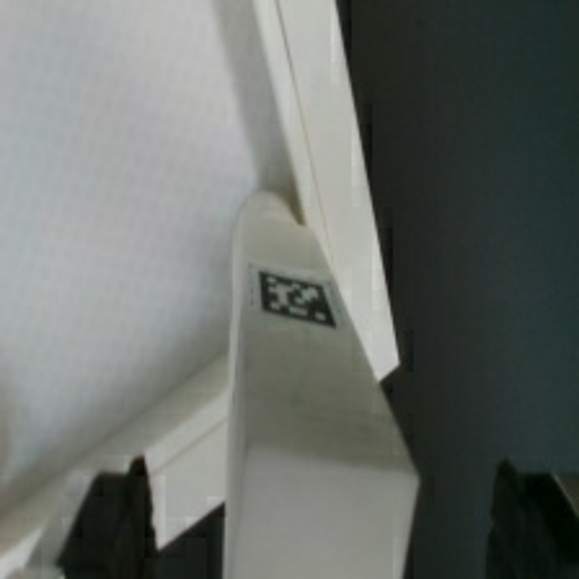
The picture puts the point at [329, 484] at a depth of 7 centimetres.
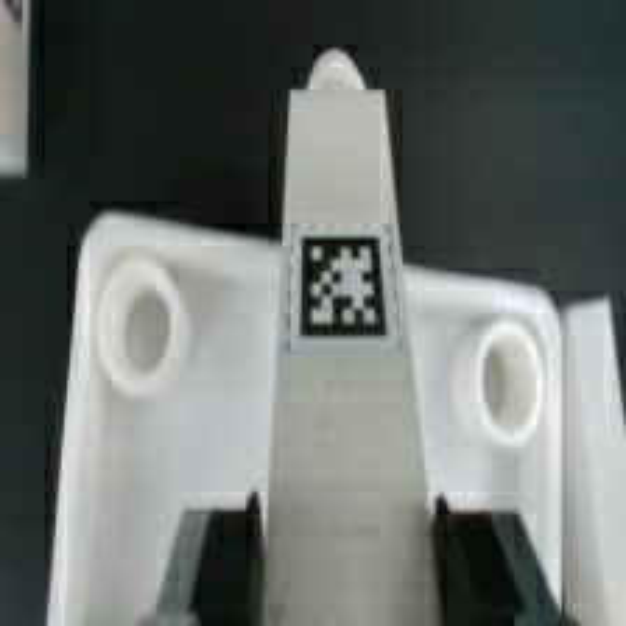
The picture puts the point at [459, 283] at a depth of 23 centimetres.
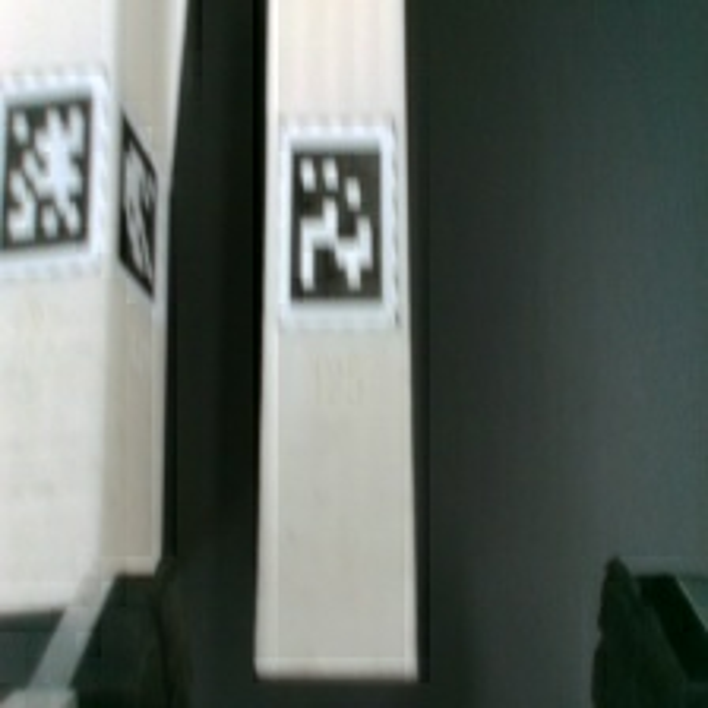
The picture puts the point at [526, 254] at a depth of 14 centimetres.
